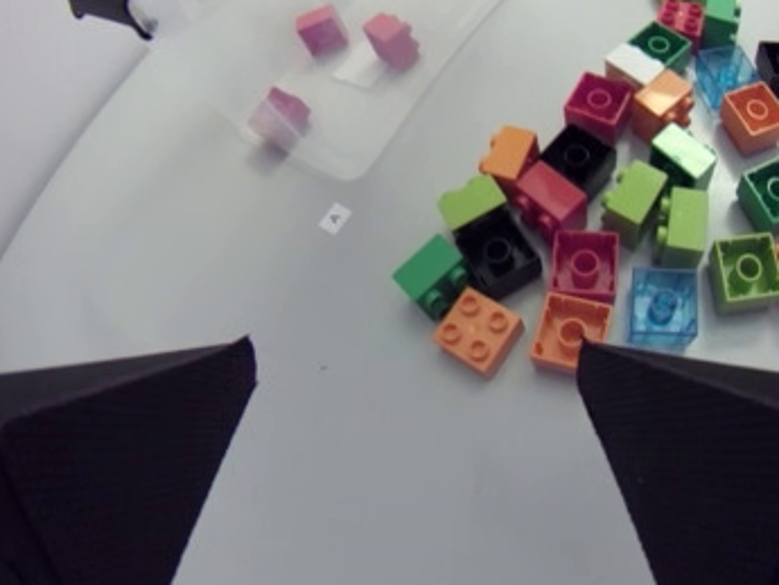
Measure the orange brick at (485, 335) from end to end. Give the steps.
Real size: about 3.3 cm
Opposite edges: (449, 312), (508, 350)
Size in pixels = sqrt((508 - 449)^2 + (350 - 312)^2) = 70 px
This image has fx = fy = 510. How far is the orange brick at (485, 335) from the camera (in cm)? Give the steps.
Depth = focal length * real size / size in pixels = 510 * 3.3 / 70 = 24.0 cm
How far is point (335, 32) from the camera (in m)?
0.24
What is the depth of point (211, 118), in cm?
40.5
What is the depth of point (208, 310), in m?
0.31
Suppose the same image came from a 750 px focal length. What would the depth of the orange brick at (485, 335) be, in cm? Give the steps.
Depth = focal length * real size / size in pixels = 750 * 3.3 / 70 = 35.4 cm
